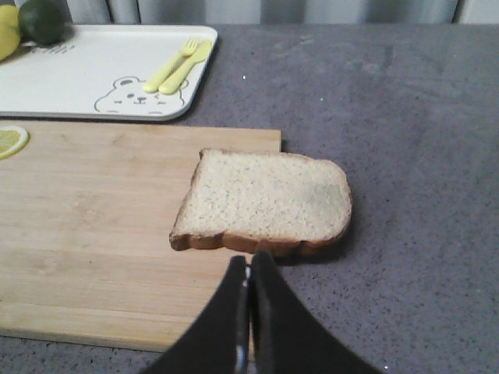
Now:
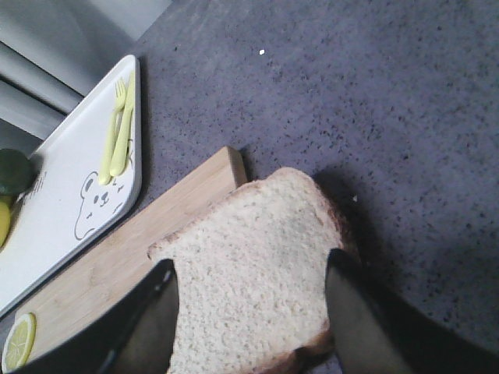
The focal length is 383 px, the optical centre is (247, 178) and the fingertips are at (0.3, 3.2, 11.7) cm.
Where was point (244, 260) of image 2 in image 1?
[282, 189]
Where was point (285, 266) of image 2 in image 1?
[310, 204]
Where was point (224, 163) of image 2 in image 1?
[275, 138]
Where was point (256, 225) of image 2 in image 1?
[298, 177]
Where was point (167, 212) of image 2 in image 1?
[212, 138]
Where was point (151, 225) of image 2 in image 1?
[195, 139]
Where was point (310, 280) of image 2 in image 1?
[324, 217]
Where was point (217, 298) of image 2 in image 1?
[254, 197]
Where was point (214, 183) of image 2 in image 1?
[262, 144]
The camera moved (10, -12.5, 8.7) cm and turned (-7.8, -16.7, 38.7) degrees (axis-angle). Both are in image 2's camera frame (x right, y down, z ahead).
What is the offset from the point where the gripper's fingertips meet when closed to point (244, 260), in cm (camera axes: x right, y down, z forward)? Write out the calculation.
Same point in image 1: (282, 189)
Lens distortion: small
Without the rotation = (282, 189) rotated by (7.8, 16.7, -38.7) degrees = (374, 74)
Disparity in y = 74 - 260 = -186 px
Pixels from centre = 74 - 178 = -104 px
Depth = (focal length × move down - pixels from centre × move ahead) / disparity = (383 × (-12.5) - (-104) × 8.7) / (-186) = (-4787.5 - (-904.8)) / (-186) = -3882.7 / (-186) = 20.9 cm
Right of the camera = (x - centre x) × depth / focal length = (244 - 247) × 20.9 / 383 = -0.2 cm
Down from the camera = (y - centre y) × depth / focal length = (260 - 178) × 20.9 / 383 = 4.5 cm
From the fingertips = (right, down, depth) - fingertips = (-0.2, 4.5, 20.9) - (0.3, 3.2, 11.7) = (-0.5, 1.3, 9.2) cm
Is that point where the fingertips would close? no
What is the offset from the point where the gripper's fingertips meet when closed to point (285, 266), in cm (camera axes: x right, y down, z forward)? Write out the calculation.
Same point in image 1: (310, 204)
Lens distortion: small
Without the rotation = (310, 204) rotated by (7.8, 16.7, -38.7) degrees = (411, 66)
Disparity in y = 66 - 266 = -200 px
Pixels from centre = 66 - 178 = -112 px
Depth = (focal length × move down - pixels from centre × move ahead) / disparity = (383 × (-12.5) - (-112) × 8.7) / (-200) = (-4787.5 - (-974.4)) / (-200) = -3813.1 / (-200) = 19.1 cm
Right of the camera = (x - centre x) × depth / focal length = (285 - 247) × 19.1 / 383 = 1.9 cm
Down from the camera = (y - centre y) × depth / focal length = (266 - 178) × 19.1 / 383 = 4.4 cm
From the fingertips = (right, down, depth) - fingertips = (1.9, 4.4, 19.1) - (0.3, 3.2, 11.7) = (1.6, 1.2, 7.4) cm
Is that point where the fingertips would close? no
